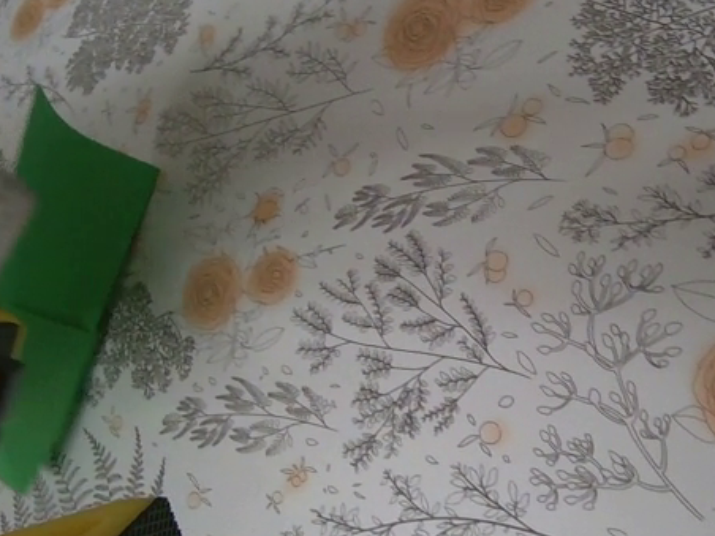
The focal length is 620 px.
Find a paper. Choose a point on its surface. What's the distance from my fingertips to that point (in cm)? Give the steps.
Where the fingertips would meet: pixel (460, 522), depth ≈ 9.3 cm
Paper: pixel (76, 247), depth ≈ 35.7 cm
Ahead = object depth - fingertip depth = 35.7 - 9.3 = 26.4 cm
Right of the fingertips ≈ -22.0 cm
Down from the fingertips ≈ -5.9 cm
Distance = √(ahead² + right² + down²) = √(26.4² + (-22.0)² + (-5.9)²) = 34.9 cm
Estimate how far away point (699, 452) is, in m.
0.21
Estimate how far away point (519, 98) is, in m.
0.27
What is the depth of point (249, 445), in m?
0.29
